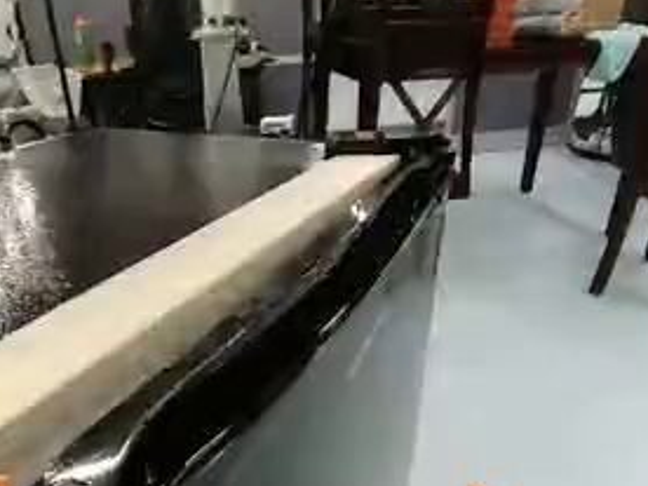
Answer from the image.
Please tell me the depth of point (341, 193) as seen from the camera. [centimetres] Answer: roughly 40.8cm
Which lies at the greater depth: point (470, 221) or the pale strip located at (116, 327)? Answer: point (470, 221)
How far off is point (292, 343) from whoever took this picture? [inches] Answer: roughly 10.1in
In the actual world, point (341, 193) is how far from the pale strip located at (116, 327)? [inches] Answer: roughly 8.5in
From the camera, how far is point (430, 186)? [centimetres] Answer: roughly 46.2cm
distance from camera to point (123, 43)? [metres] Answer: roughly 3.293m
